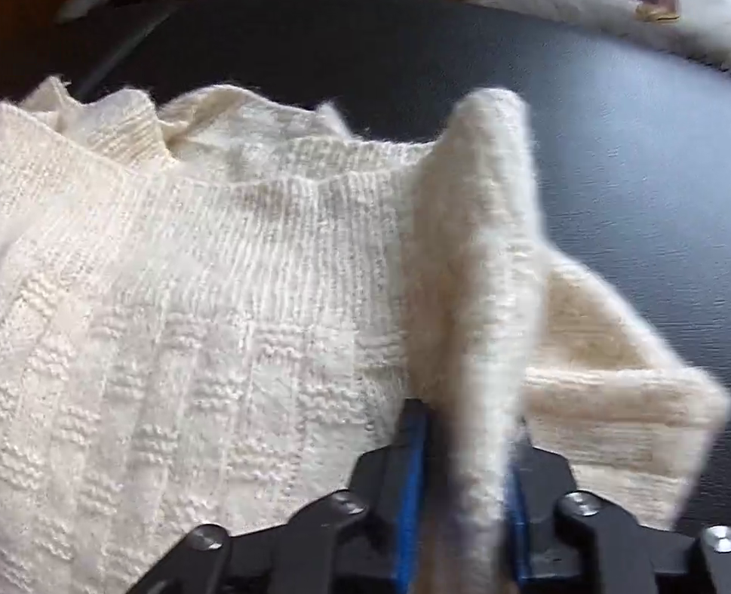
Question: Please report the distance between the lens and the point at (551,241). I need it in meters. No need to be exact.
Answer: 0.19 m.

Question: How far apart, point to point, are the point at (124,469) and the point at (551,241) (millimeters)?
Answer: 196 mm.

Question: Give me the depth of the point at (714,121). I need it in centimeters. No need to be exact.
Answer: 22 cm.

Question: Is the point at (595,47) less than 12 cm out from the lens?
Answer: Nope.

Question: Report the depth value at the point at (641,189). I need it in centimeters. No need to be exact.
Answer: 20 cm.

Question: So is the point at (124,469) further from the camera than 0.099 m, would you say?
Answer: Yep.

